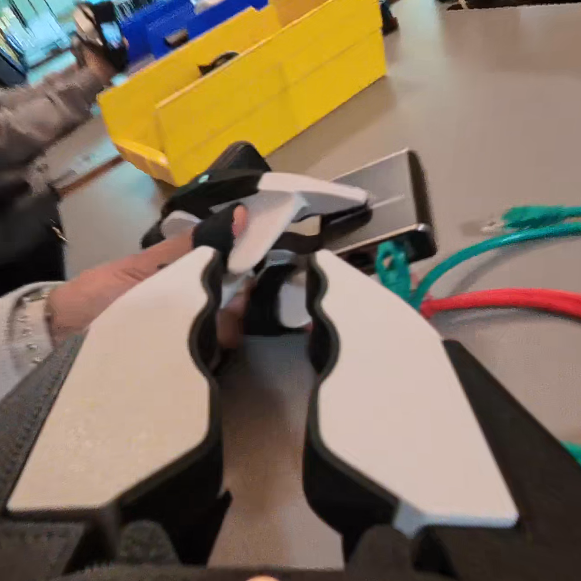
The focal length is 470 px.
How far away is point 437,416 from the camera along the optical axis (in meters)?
0.080

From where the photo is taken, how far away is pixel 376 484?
0.226 ft

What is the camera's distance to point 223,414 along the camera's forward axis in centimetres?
26.0

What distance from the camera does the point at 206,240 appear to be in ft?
0.780

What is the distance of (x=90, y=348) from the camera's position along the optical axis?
0.293 ft

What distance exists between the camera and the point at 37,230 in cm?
105.6

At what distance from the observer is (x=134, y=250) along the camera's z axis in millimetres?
455

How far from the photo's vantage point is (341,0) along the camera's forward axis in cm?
46.4

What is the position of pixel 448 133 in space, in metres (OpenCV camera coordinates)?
(0.130, -0.132, 0.398)

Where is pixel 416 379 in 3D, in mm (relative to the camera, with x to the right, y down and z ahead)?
(22, 16, 88)

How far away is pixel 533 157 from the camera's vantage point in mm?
331
